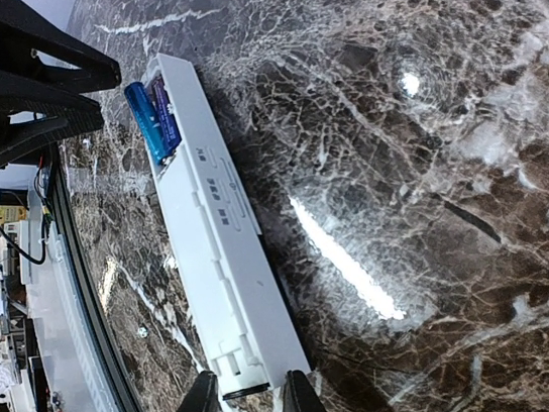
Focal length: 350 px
**Question:** What's the range from the camera to the remote control at [221, 260], in millimeters? A rough figure will do.
**Answer:** 107

**Question:** please estimate depth for pixel [217, 335]
[millimeters] A rough figure will do.
**Answer:** 105

**Question:** From the camera, how far is pixel [387, 82], in millimeters? A rough figure will do.
**Answer:** 92

**Question:** Pixel [14, 377]: how much farther than pixel [177, 201], in millimeters? A rough figure will do.
**Answer:** 2097

**Question:** Can you measure the remote control at [221, 260] to pixel [177, 201], in millimeters? A rough figure will do.
**Answer:** 32

